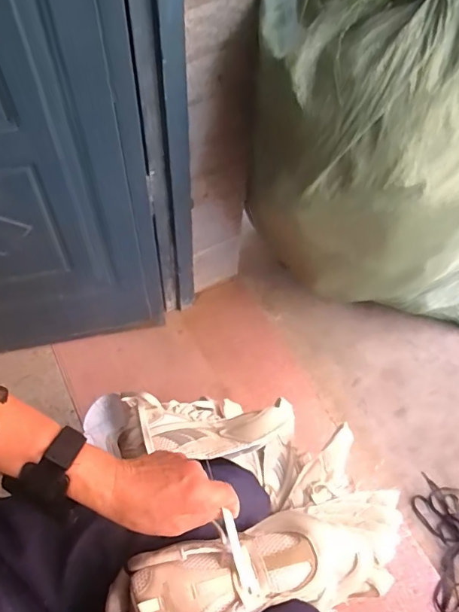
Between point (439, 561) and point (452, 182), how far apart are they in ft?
2.097

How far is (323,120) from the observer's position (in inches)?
27.64

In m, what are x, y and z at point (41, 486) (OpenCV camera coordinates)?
(-0.144, 0.140, 0.321)

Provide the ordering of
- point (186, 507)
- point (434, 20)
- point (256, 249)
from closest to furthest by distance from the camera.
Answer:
point (186, 507) < point (434, 20) < point (256, 249)

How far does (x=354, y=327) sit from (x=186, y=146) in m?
0.568

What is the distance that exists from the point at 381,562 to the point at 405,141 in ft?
1.971

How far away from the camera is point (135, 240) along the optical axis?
0.887 m

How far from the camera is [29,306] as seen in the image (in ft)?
3.136

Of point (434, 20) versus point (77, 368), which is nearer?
point (434, 20)

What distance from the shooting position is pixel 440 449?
0.978 meters

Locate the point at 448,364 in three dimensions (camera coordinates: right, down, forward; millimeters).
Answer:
(489, 157, 1127)

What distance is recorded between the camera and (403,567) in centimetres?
80.4

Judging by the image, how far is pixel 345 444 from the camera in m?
0.767

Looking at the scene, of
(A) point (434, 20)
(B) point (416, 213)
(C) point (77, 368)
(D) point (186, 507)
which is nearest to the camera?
(D) point (186, 507)

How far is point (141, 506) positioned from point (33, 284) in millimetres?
690

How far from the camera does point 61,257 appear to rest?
0.877m

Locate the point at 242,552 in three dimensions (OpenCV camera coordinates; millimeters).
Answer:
(12, 225, 386)

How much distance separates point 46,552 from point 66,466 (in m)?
0.142

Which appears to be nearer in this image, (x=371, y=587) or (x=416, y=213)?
(x=371, y=587)

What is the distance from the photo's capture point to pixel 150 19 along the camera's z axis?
69.3 cm

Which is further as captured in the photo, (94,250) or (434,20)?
(94,250)

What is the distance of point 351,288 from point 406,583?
57.5 centimetres

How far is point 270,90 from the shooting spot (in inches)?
27.89
